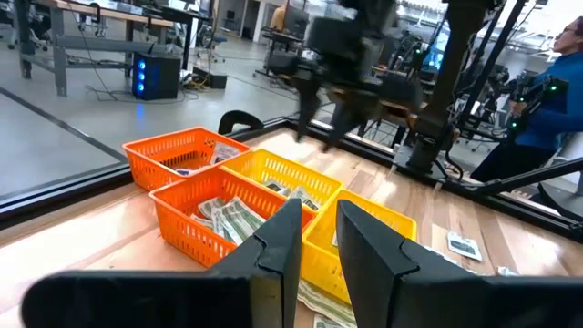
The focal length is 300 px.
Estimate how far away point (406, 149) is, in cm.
73.0
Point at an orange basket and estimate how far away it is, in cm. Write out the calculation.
Position in the image: (180, 149)
Edge pixels: (131, 169), (225, 137)
Span in the image = √((225 - 131)² + (169 - 137)²) = 99 px
True span ≈ 15.4 cm
Distance from the camera = focal length · true span / span in the image = 300 · 15.4 / 99 = 46.7 cm
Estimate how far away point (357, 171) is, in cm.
62.6
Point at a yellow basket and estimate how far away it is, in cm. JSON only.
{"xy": [321, 260], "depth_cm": 29.8}
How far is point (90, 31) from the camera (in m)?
2.65
